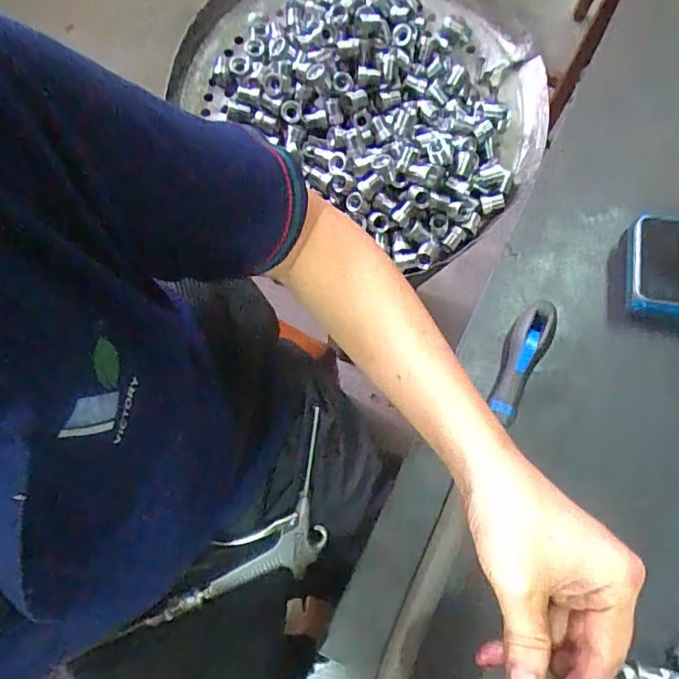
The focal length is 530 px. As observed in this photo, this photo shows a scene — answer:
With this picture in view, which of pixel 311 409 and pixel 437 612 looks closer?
pixel 437 612

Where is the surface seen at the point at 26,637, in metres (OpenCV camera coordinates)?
(-0.144, 0.138, 0.244)

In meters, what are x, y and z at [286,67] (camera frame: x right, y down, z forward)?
(-0.054, -0.278, 0.541)

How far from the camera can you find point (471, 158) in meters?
0.540

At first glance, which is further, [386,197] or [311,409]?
[311,409]

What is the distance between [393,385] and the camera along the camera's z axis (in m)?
0.333

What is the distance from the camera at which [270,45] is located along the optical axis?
1.830 feet

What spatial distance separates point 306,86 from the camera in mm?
535

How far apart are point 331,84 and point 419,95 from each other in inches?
3.72

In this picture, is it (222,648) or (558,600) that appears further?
(222,648)

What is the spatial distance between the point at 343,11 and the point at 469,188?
0.222 metres

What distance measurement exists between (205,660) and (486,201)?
515mm

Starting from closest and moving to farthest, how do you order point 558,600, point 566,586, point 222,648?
1. point 566,586
2. point 558,600
3. point 222,648

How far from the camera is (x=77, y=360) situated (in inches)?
8.74

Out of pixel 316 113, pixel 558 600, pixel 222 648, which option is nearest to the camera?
pixel 558 600

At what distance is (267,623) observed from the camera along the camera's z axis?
0.503 m

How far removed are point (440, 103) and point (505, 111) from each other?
0.248 ft

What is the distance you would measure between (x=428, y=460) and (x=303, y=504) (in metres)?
0.169

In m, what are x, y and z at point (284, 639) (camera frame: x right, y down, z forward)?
(-0.052, 0.284, 0.499)

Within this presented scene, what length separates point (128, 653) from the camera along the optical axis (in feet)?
1.541

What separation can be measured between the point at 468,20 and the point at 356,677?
637 millimetres

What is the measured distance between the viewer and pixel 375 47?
564mm

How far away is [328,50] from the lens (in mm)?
540
